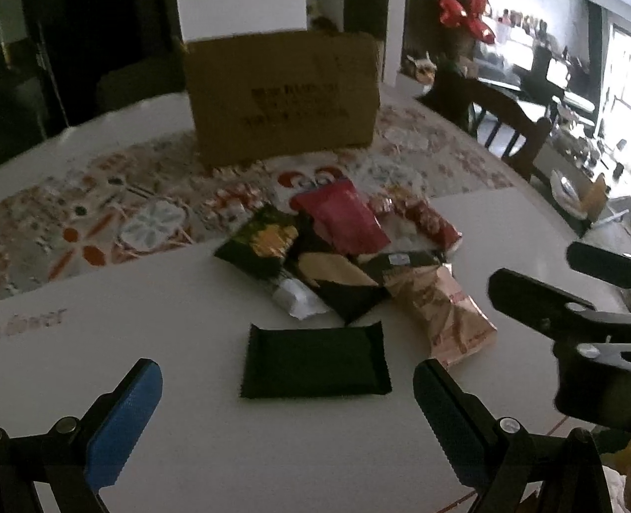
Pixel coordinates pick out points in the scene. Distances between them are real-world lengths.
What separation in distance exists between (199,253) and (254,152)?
0.160 metres

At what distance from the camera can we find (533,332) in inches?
8.24

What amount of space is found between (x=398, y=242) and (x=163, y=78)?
2.366 feet

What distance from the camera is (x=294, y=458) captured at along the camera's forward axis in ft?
0.487

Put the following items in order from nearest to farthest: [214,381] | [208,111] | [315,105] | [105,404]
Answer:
[105,404] → [214,381] → [208,111] → [315,105]

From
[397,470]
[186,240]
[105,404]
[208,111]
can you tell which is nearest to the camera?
[105,404]

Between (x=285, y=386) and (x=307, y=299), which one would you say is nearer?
(x=285, y=386)

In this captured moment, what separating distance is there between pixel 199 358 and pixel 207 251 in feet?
0.336

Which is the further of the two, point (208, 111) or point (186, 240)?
point (208, 111)

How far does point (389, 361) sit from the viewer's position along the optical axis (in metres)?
0.194

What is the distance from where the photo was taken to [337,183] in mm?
277

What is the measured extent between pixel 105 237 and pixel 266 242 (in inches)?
7.46

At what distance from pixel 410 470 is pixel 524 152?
0.611 m

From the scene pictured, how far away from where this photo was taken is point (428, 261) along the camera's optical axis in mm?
244

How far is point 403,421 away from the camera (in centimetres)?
16.5

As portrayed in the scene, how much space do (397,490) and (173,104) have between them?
72.6 centimetres

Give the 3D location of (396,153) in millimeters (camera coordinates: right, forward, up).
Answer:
(112, 392, 141)

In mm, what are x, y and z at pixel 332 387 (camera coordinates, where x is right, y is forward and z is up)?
(12, 174, -79)

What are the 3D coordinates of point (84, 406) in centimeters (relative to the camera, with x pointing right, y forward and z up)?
(-16.3, 15.1, -10.5)

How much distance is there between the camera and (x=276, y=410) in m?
0.168

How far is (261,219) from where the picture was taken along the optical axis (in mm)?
257

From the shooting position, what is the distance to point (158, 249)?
25.8 centimetres
